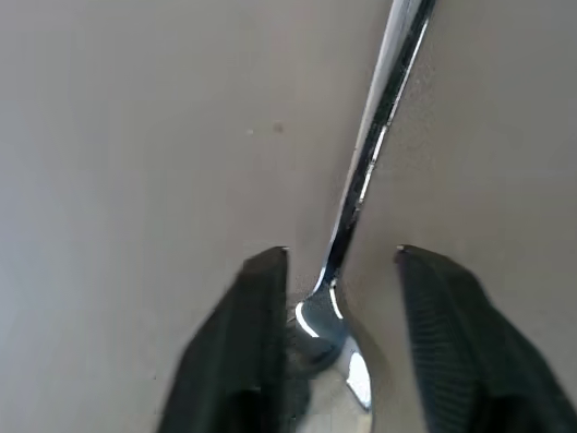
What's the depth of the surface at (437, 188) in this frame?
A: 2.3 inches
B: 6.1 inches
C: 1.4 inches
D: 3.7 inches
D
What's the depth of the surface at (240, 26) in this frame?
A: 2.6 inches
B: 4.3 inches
B
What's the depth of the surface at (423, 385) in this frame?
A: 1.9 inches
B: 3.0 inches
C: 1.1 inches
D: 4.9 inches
B
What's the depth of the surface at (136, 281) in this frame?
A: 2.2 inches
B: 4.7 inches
B
